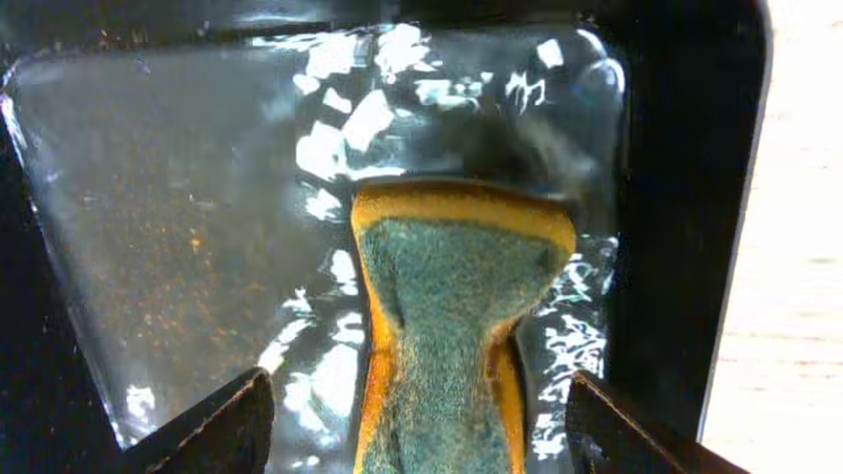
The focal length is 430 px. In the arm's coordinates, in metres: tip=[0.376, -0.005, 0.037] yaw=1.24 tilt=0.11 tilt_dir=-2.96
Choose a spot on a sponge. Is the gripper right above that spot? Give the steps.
Sponge: at (453, 316)
Spot straight below the gripper: (419, 360)
Error right in the picture ~ 0.007 m
Error up in the picture ~ 0.012 m
Picture right, in the arm's axes = (cos(yaw), sin(yaw)) = (cos(1.24), sin(1.24)) = (0.325, 0.946)
Picture up, in the arm's axes = (-sin(yaw), cos(yaw)) = (-0.946, 0.325)
Move = error right * picture right + error up * picture up = 0.007 * (0.325, 0.946) + 0.012 * (-0.946, 0.325) = (-0.009, 0.011) m
Target = tip + move = (0.376, -0.005) + (-0.009, 0.011) = (0.367, 0.006) m
Length of the move = sqrt((-0.009)**2 + 0.011**2) = 0.014 m
Lined up (within 0.02 m)? 0.014 < 0.02, so yes
